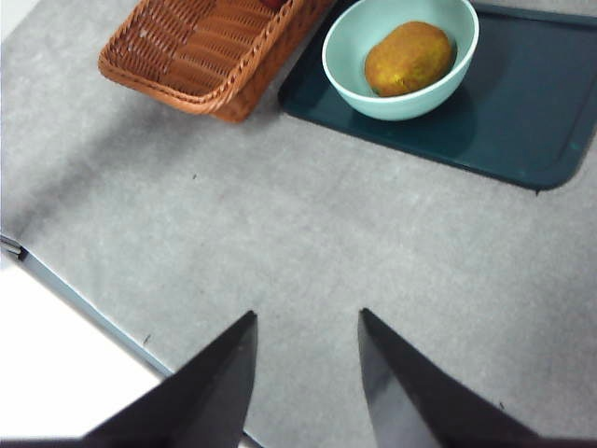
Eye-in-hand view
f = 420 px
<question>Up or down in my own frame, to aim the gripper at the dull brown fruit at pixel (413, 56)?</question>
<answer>Go up.</answer>
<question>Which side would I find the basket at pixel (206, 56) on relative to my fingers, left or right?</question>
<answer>I'm going with left.</answer>
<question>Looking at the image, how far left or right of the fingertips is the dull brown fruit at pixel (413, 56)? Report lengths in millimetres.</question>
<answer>Should be 85 mm right.</answer>
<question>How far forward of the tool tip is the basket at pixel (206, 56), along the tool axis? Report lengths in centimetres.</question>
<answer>41.0 cm or so.</answer>
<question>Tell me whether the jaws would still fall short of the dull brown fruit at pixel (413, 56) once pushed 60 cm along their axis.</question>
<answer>nope</answer>
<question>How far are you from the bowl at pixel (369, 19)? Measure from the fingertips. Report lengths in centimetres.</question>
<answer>About 32.8 cm.</answer>
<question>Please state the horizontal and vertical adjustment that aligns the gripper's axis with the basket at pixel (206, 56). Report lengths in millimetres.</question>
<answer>The gripper should go 113 mm left and 75 mm up.</answer>
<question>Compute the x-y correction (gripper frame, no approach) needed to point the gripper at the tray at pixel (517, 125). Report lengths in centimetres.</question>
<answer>The alignment correction needed for the tray at pixel (517, 125) in the end effector's frame is 16.4 cm right and 2.4 cm up.</answer>
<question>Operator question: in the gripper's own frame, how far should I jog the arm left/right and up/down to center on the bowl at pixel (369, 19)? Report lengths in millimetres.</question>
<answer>In the end effector's frame, pointing the fingers straight at the bowl at pixel (369, 19) calls for a shift of 56 mm right and 105 mm up.</answer>
